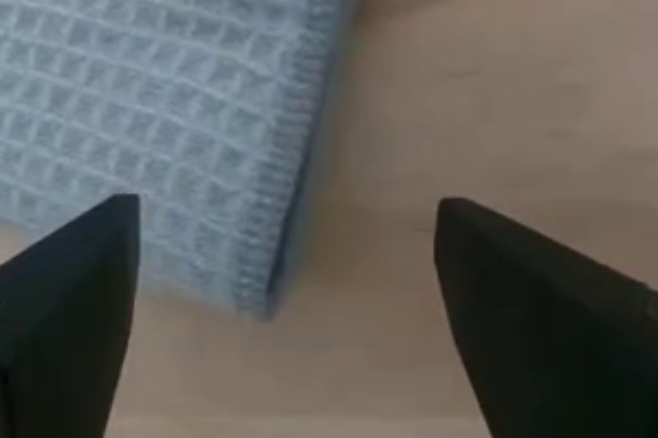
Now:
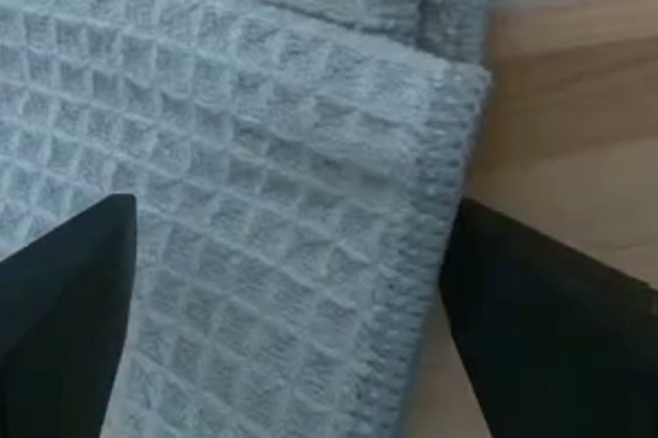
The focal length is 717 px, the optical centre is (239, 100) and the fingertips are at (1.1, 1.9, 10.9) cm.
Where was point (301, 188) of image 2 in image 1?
[222, 26]
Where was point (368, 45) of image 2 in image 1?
out of view
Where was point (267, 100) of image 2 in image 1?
out of view
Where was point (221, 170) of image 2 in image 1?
[159, 20]
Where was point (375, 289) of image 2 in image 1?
[275, 96]
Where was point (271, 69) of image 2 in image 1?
out of view
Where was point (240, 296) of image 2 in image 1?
[171, 114]
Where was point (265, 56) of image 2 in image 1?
out of view
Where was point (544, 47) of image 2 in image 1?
out of view
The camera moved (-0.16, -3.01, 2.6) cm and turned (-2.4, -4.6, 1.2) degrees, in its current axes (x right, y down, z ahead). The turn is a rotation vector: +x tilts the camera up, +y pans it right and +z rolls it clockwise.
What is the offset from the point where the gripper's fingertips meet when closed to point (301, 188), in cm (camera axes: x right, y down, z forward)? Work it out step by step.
Match in image 1: (222, 26)
Lens distortion: small
Without the rotation = (222, 26) rotated by (2.4, 4.6, -1.2) degrees = (278, -5)
Disparity in y = -5 − 188 = -193 px
Pixels from centre = -5 − 100 = -105 px
Depth = (focal length × move down − pixels from centre × move ahead) / disparity = (717 × (-3.01) − (-105) × 2.6) / (-193) = (-2158.17 − (-273)) / (-193) = -1885.17 / (-193) = 9.8 cm
Right of the camera = (x − centre x) × depth / focal length = (301 − 239) × 9.8 / 717 = 0.8 cm
Down from the camera = (y − centre y) × depth / focal length = (188 − 100) × 9.8 / 717 = 1.2 cm
From the fingertips = (right, down, depth) − fingertips = (0.8, 1.2, 9.8) − (1.1, 1.9, 10.9) = (-0.3, -0.7, -1.1) cm
Between the fingers? maybe
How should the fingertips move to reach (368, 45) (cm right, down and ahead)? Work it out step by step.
Match in image 1: out of view, so can't triangulate
Estimated depth ≈ 10.2 cm
Right of the camera = (x − centre x) × depth / focal length = (368 − 239) × 10.2 / 717 = 1.8 cm
Down from the camera = (y − centre y) × depth / focal length = (45 − 100) × 10.2 / 717 = -0.8 cm
From the fingertips = (right, down, depth) − fingertips = (1.8, -0.8, 10.2) − (1.1, 1.9, 10.9) = (0.7, -2.7, -0.7) cm
Between the fingers? no
